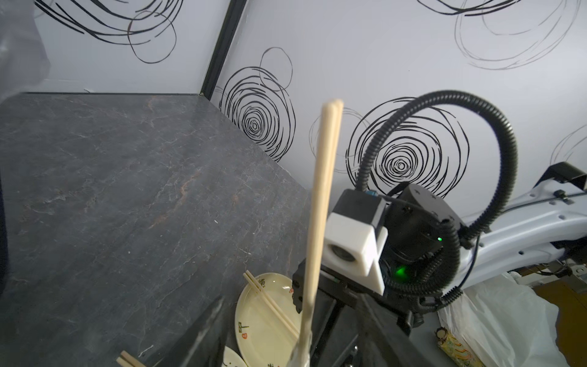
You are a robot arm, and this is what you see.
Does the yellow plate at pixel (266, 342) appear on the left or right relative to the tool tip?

Left.

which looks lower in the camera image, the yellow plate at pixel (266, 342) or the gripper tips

The yellow plate at pixel (266, 342).

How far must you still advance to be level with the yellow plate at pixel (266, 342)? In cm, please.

11.5 centimeters.

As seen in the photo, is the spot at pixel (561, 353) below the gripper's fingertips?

Yes.

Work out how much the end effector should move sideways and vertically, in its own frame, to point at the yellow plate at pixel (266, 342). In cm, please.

Left: 3.9 centimeters / down: 25.1 centimeters.

